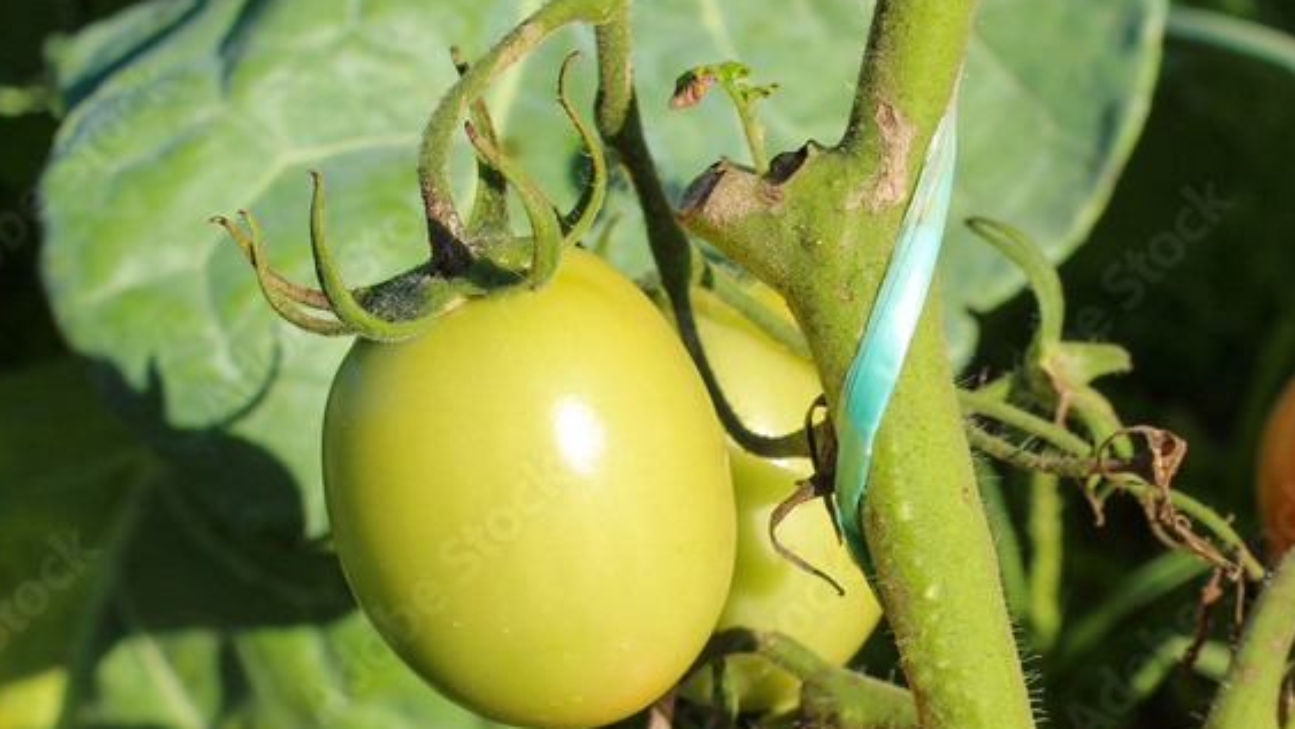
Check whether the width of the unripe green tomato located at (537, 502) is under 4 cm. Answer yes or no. no
